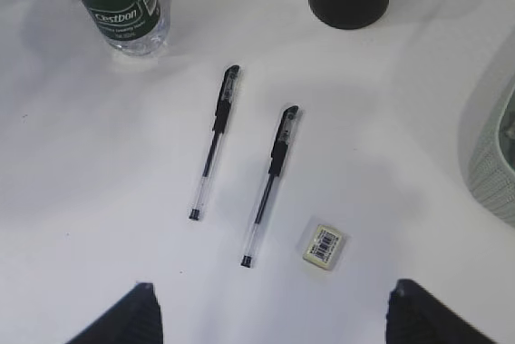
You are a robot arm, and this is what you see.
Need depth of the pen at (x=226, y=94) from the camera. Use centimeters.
40.7 centimeters

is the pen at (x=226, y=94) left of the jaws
yes

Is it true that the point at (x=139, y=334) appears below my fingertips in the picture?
yes

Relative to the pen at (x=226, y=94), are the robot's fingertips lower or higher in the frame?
lower

